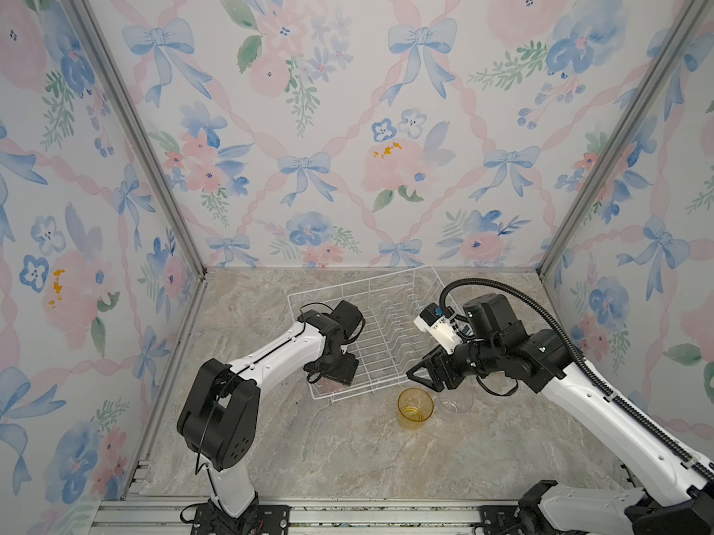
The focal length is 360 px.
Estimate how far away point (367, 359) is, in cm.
100.6
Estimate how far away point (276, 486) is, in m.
0.807
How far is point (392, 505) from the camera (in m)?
0.788
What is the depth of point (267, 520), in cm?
75.7
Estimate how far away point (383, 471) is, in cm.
82.7
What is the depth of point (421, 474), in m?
0.825
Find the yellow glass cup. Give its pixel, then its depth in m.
(415, 406), 0.912 m
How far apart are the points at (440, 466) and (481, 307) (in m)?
0.459
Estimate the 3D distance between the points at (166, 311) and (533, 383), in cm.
98.6
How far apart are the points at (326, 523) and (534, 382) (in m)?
0.542
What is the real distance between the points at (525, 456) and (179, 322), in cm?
105.5
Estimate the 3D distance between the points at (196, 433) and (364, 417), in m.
0.498
